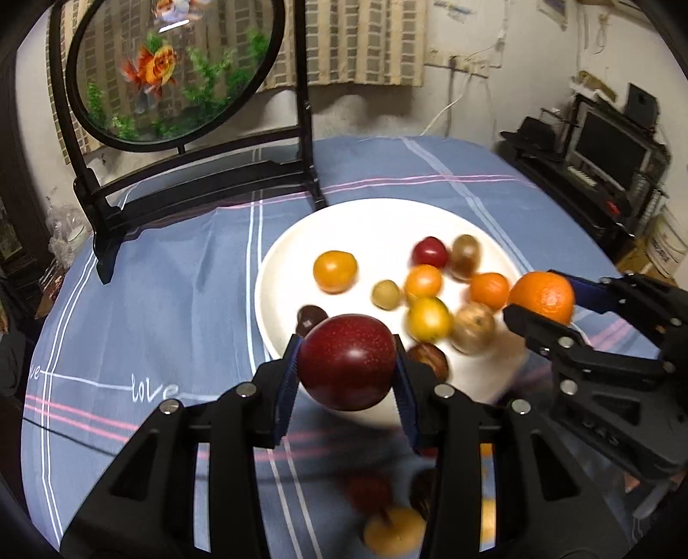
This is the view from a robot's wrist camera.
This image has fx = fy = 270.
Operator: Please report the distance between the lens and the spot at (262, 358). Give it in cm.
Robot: 20.0 cm
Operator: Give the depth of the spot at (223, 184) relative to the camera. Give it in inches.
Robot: 12.8 in
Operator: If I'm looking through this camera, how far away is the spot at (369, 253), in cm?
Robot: 28.1 cm
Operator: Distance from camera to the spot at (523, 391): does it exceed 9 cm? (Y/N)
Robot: Y
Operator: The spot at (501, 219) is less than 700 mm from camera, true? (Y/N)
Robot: Y
